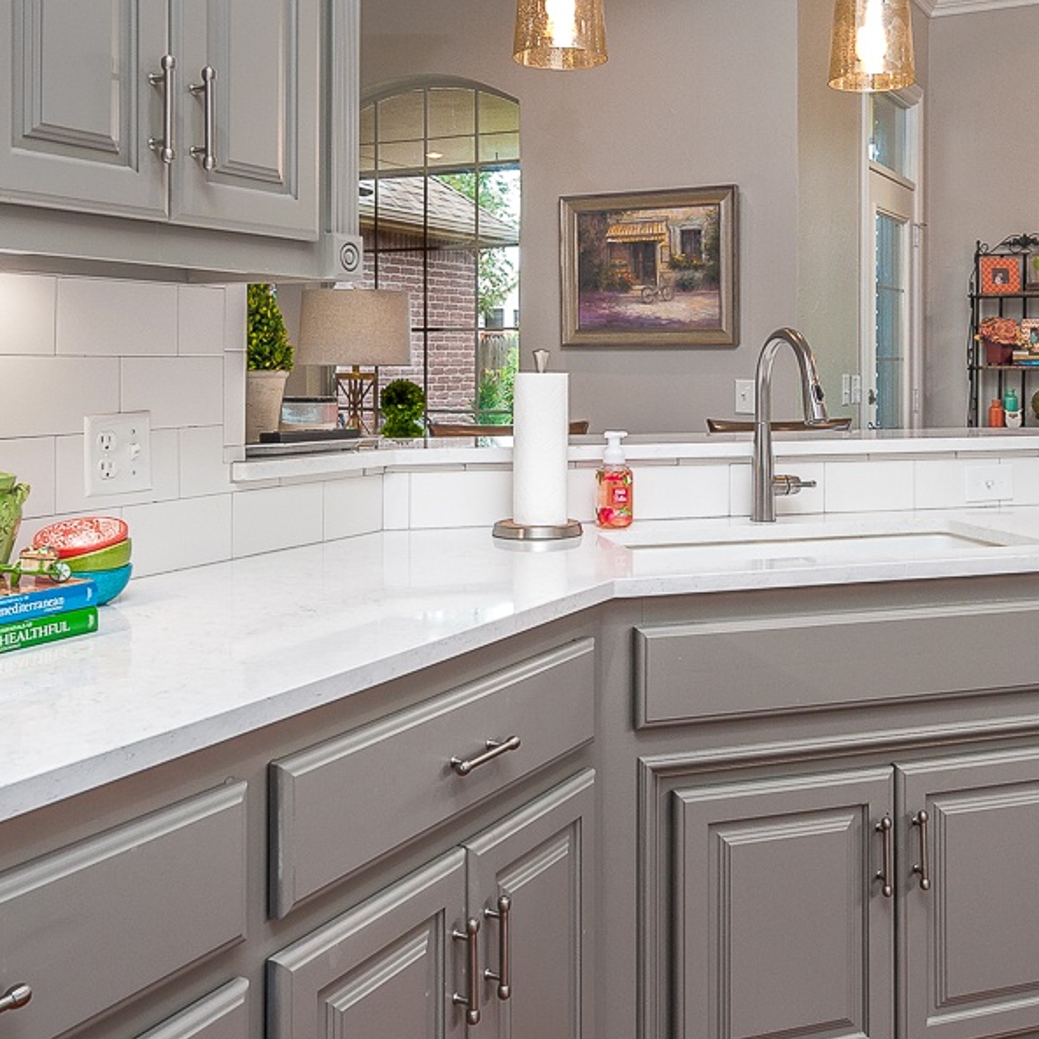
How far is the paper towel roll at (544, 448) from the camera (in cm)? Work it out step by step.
Edge pixels: (541, 371), (540, 525)
Real span: about 26.9 cm
Span in the image = sqrt((541 - 540)^2 + (525 - 371)^2) = 154 px
Focal length: about 1310 px
Distance from the camera = focal length * real span / span in the image = 1310 * 26.9 / 154 = 228.8 cm
